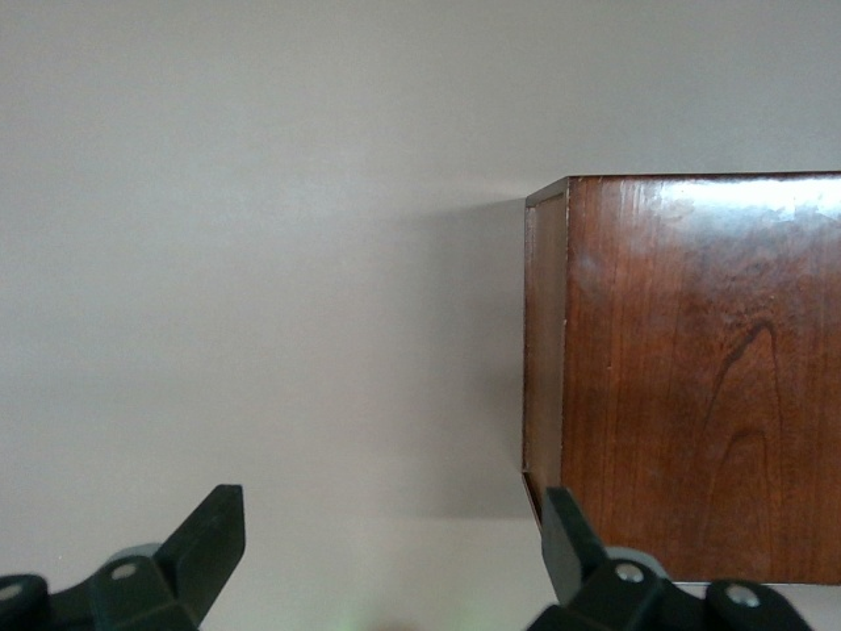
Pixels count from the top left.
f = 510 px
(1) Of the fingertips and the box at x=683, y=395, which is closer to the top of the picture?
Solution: the box at x=683, y=395
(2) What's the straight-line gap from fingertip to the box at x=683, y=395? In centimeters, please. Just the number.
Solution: 33.0
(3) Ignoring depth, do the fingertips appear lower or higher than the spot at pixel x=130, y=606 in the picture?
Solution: higher
